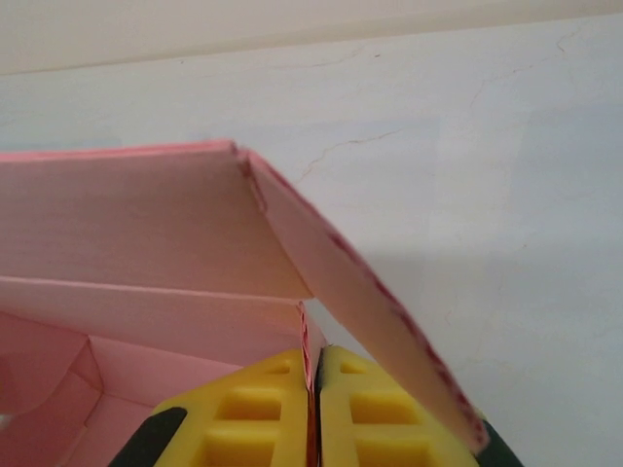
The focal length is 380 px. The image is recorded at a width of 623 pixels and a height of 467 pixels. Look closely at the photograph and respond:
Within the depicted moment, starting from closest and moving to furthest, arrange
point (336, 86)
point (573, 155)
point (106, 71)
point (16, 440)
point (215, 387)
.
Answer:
point (215, 387)
point (16, 440)
point (573, 155)
point (336, 86)
point (106, 71)

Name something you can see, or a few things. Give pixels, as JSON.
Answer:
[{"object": "box", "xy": [127, 224]}]

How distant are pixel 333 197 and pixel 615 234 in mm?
180

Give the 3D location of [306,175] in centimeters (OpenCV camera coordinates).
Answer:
(-0.3, -4.8, 31.4)

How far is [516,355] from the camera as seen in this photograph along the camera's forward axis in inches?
7.46

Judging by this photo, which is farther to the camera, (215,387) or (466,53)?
(466,53)

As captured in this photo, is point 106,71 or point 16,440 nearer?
point 16,440

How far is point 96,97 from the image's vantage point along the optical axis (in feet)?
1.603

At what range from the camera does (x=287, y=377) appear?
0.075m

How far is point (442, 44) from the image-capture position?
443 mm

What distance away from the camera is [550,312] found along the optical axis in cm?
20.2

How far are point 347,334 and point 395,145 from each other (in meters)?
0.180

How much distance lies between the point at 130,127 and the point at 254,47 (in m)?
0.211

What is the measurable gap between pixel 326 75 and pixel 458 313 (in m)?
0.321

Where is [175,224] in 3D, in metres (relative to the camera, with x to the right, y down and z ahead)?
(-0.022, -0.002, 0.063)

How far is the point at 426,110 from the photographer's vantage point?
353 millimetres

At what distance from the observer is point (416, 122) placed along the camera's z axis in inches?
13.51

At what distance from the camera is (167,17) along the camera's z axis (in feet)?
1.671
